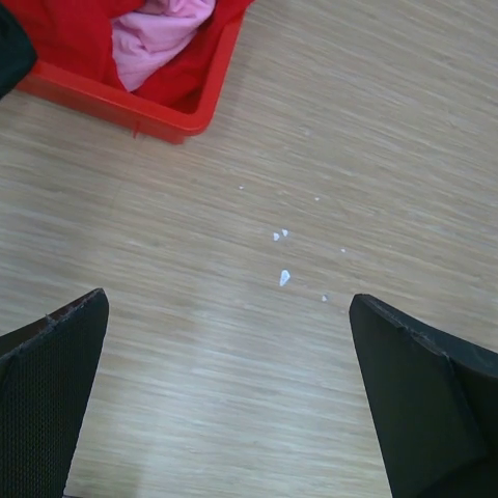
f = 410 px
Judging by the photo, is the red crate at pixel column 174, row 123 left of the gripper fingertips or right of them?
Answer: left
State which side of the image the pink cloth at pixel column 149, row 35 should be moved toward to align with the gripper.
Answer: right
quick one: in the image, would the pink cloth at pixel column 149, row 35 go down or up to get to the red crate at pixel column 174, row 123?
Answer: down
